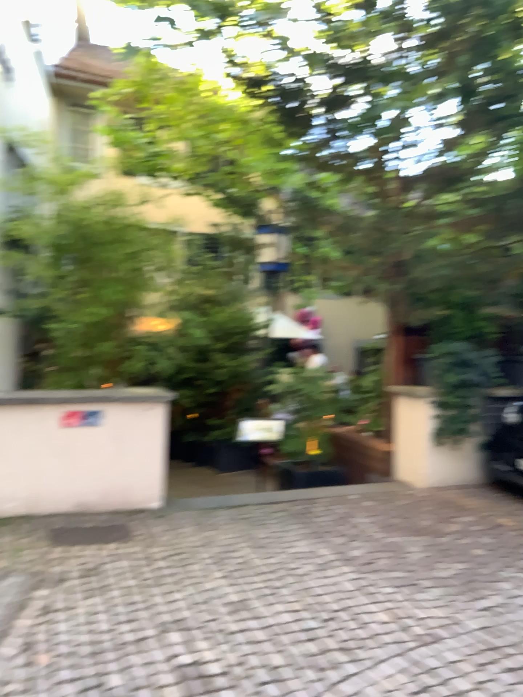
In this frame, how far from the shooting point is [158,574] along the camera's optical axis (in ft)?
11.1

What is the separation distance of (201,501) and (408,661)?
241 centimetres

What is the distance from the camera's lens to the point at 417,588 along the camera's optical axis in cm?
344

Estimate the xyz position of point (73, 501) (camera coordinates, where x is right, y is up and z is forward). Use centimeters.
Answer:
(-140, -120, 441)

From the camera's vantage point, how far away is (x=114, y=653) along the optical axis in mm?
2543

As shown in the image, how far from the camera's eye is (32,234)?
4.70 m

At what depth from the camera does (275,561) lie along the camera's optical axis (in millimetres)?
3689

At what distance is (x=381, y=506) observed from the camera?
490cm

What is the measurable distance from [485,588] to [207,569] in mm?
1660

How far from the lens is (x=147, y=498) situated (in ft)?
15.1

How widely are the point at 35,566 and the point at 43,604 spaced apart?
49 centimetres

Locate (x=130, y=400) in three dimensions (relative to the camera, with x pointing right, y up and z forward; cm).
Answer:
(-101, -46, 457)

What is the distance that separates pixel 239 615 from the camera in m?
2.96

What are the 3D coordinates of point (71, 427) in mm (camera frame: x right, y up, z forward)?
(-1410, -644, 4367)

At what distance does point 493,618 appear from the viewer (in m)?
3.13
